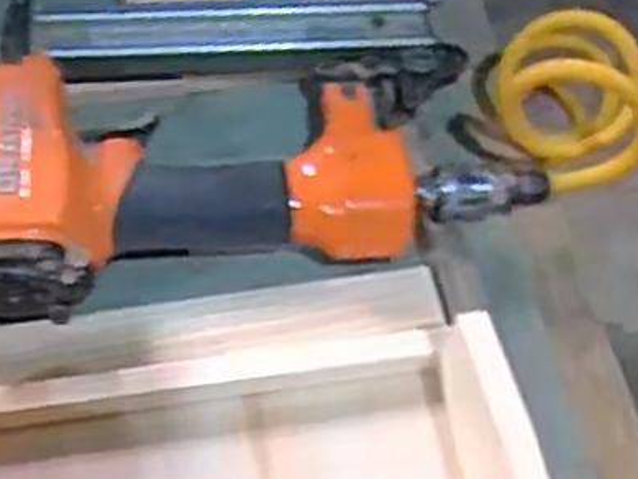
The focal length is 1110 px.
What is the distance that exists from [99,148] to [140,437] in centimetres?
12.9

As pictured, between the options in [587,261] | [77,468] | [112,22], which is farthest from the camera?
[587,261]

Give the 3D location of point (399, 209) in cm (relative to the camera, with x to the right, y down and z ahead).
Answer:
(3.4, -1.3, 48.3)

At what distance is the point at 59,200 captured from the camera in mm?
437

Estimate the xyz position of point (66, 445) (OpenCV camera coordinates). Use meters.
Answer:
(-0.101, 0.083, 0.437)

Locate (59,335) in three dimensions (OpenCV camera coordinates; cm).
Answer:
(-10.9, 4.0, 45.7)

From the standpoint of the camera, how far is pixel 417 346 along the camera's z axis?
468 mm

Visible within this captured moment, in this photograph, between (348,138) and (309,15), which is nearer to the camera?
(348,138)

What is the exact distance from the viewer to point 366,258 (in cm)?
49.3

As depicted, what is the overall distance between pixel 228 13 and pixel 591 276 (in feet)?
2.06

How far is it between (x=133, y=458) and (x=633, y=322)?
0.73m

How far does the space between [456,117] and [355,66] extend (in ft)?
0.20

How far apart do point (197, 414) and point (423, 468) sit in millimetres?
94

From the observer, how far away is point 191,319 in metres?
0.47

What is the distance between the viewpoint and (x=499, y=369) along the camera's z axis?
0.41 metres

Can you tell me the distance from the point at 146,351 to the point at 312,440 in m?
0.08

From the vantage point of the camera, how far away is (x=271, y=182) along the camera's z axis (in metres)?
0.49

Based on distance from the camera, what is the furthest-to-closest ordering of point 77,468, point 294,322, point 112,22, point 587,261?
point 587,261 > point 112,22 > point 294,322 > point 77,468

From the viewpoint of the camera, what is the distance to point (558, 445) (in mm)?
468

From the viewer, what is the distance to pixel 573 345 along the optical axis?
49.6 centimetres

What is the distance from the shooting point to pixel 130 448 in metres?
0.44

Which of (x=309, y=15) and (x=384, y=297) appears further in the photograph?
(x=309, y=15)

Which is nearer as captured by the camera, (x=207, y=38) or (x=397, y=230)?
(x=397, y=230)
